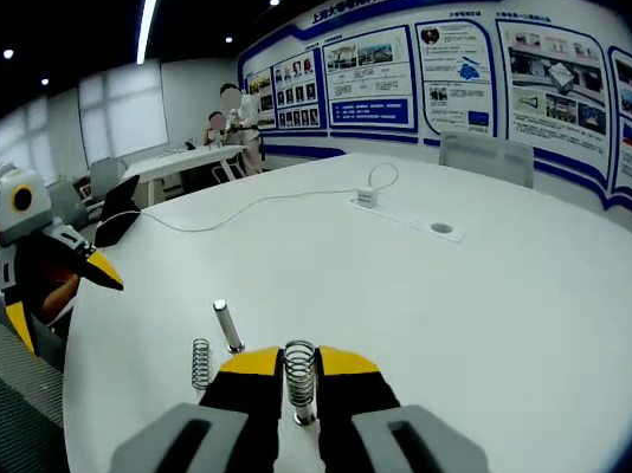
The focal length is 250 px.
What's the depth to the spot at pixel column 408, row 138? Measure in m. Format: JSON
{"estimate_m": 2.15}
Which one is more distant from the lens: the spot at pixel column 432, row 54 or the spot at pixel column 343, row 124? Format: JSON
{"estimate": "spot at pixel column 343, row 124"}
Tell me the distance between the spot at pixel column 238, row 168 and the spot at pixel column 408, row 138. Measure in m. Format: JSON
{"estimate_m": 1.76}
depth check: the spot at pixel column 337, row 167 vs the spot at pixel column 238, row 168, which is farther
Format: JSON
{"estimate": "spot at pixel column 238, row 168"}
Checking: how far is the spot at pixel column 395, row 154 from my camera right now? Measure in m. Format: JSON
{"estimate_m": 2.34}
the depth at the spot at pixel column 368, row 83? Measure in m. Format: JSON
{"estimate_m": 2.19}
How far is the spot at pixel column 395, row 154 away from the spot at pixel column 368, row 83? Measure in m. Format: JSON
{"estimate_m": 0.81}
